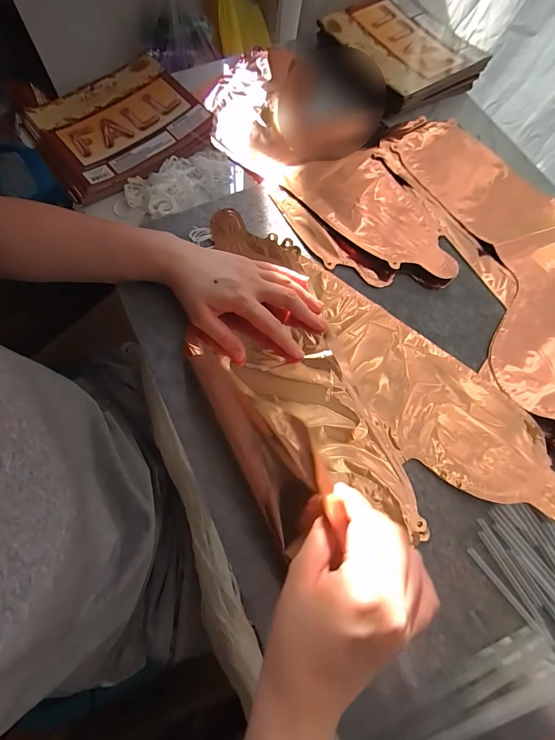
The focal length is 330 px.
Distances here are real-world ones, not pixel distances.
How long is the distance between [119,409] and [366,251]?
426 mm

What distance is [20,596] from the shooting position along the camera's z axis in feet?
0.642

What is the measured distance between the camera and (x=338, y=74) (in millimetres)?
515

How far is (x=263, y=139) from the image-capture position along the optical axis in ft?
1.517

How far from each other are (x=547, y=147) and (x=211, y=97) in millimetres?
493

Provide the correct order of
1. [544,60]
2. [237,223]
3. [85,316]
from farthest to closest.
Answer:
[85,316] > [544,60] > [237,223]

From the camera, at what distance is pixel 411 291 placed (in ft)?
1.307

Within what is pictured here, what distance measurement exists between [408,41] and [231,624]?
87.1 centimetres

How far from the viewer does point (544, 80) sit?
1.528ft

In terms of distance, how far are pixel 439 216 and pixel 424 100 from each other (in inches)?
8.24

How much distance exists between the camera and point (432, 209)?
437 millimetres

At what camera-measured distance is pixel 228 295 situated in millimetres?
328

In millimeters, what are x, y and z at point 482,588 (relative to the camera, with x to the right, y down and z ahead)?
(181, 196, 307)

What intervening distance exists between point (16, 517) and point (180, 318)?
0.737 feet

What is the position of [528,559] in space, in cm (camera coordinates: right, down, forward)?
(22.7, 17.3, 31.7)

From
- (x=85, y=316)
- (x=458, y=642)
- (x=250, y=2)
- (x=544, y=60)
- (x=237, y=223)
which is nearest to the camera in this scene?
(x=458, y=642)

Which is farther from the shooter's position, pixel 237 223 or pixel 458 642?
pixel 237 223

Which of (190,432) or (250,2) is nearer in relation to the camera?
(190,432)

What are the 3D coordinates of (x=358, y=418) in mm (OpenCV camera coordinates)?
(80, 49, 343)

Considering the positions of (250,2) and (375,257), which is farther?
(250,2)

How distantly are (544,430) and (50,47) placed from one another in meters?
1.590

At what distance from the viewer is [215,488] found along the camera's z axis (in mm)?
309

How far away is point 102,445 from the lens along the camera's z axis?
39.5cm
